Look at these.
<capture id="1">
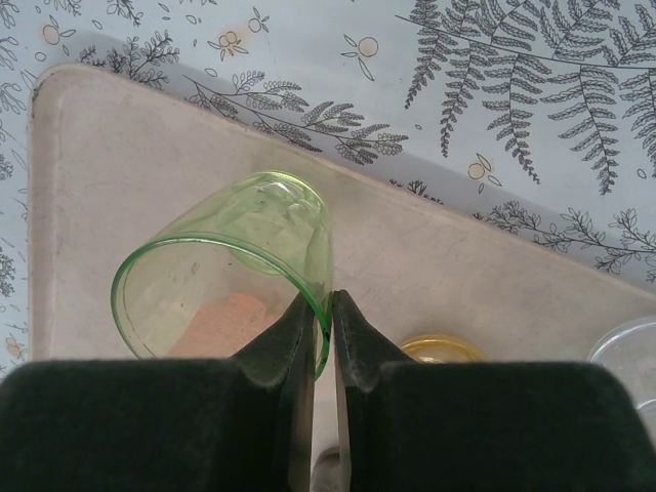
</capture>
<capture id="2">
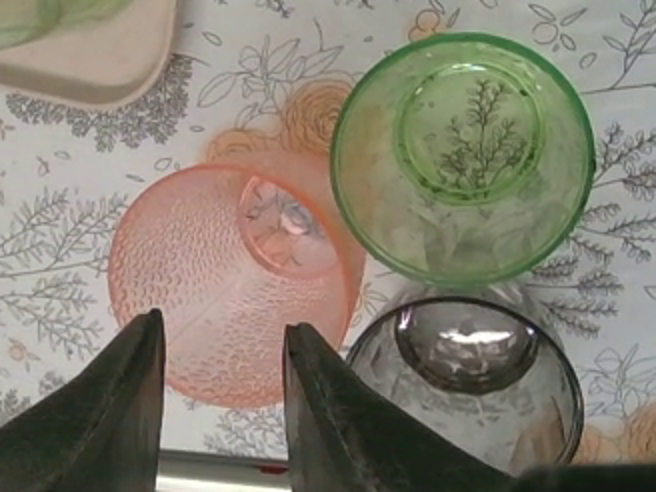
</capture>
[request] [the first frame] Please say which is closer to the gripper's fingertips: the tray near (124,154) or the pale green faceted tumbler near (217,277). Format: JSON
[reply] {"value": "pale green faceted tumbler"}
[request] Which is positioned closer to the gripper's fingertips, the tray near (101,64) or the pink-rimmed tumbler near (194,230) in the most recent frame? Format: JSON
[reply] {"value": "pink-rimmed tumbler"}
